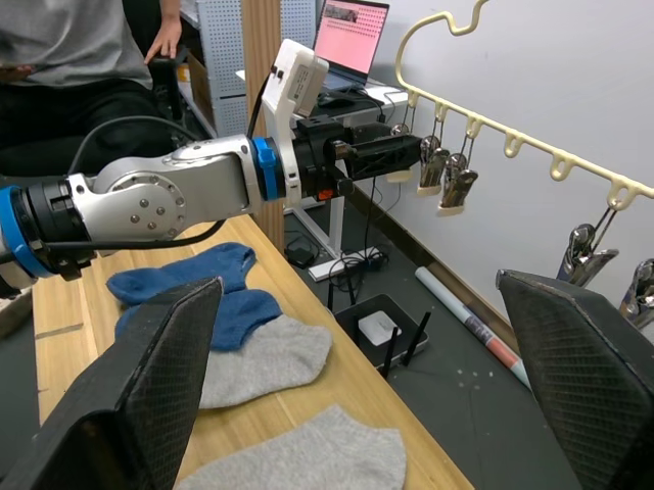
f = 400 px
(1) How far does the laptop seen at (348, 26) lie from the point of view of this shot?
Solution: 1375 mm
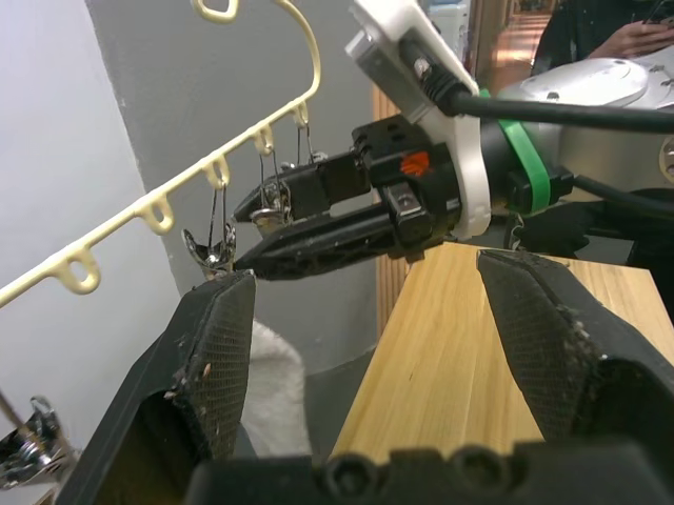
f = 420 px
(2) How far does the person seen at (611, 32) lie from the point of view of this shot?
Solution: 923 mm
